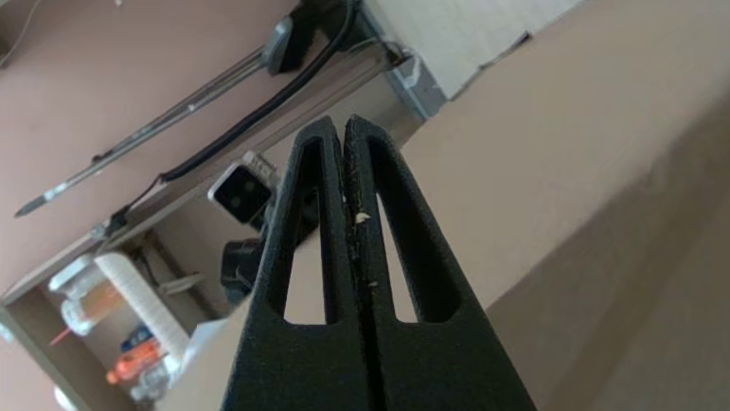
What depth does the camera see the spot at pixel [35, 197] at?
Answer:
That's 1.44 metres.
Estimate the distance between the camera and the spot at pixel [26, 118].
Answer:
That's 1.39 metres.
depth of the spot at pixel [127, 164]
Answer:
1.46 metres.
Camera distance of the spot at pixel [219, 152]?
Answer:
Around 1.44 metres.
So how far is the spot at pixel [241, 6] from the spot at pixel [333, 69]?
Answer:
0.28 metres or so.
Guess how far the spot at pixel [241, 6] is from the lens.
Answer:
It's about 1.44 metres away.
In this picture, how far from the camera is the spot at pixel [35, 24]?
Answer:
That's 1.35 metres.
